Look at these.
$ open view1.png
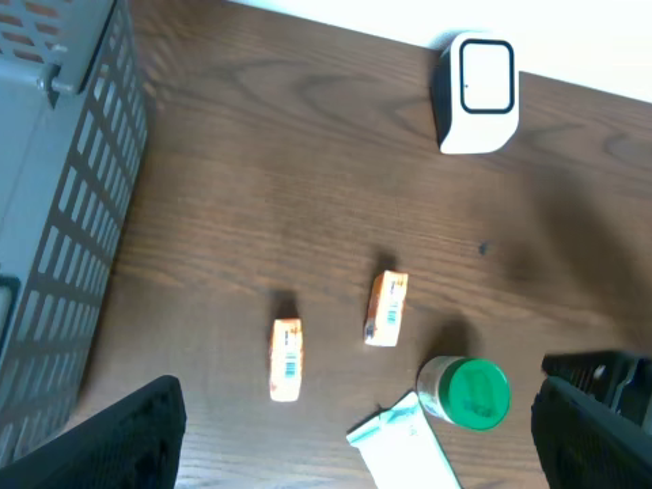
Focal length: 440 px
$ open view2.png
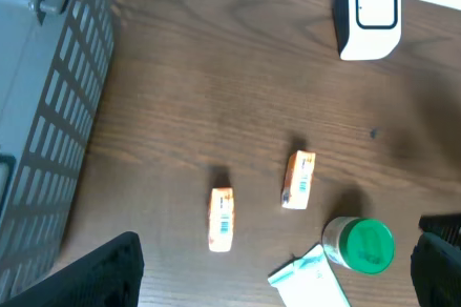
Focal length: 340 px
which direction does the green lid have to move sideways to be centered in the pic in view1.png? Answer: left
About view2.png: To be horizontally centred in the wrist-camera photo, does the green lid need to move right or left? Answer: left
